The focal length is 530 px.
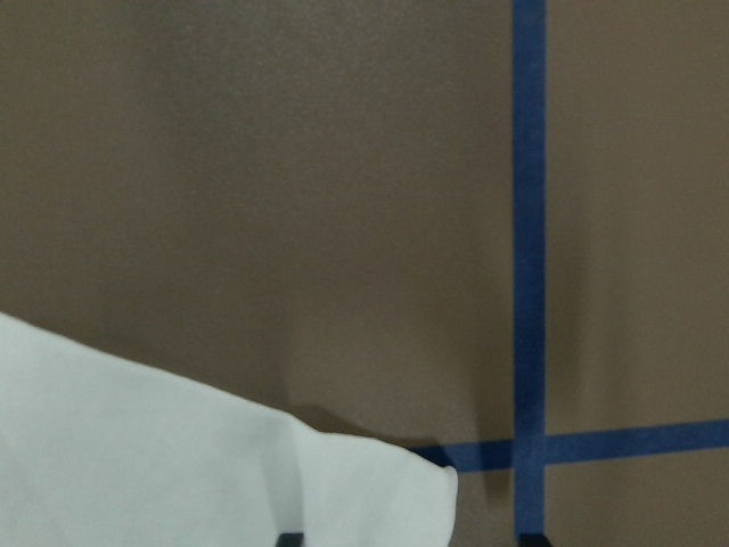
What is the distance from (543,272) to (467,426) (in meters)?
0.053

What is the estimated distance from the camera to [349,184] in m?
0.153

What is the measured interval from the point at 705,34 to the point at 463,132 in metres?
0.079

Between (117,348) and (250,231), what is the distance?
5.2 cm

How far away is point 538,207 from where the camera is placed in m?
0.158

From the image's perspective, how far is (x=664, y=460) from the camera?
0.566 feet

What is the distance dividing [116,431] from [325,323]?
0.226 feet

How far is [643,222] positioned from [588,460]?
0.255 ft

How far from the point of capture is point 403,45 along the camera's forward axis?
0.150 metres

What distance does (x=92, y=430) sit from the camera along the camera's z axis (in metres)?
0.154

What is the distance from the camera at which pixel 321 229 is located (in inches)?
6.08

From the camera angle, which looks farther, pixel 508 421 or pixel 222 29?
pixel 508 421

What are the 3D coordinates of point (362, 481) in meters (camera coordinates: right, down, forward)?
(-0.001, 0.064, 0.160)

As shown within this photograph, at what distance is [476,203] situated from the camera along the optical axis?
0.157 m

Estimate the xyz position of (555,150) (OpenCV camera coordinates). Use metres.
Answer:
(0.057, -0.036, 0.157)

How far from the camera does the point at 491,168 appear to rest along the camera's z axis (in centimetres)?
15.6

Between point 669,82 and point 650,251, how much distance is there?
0.051 m

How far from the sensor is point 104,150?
0.147 m

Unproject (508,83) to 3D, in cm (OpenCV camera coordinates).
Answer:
(4.2, -5.5, 15.4)
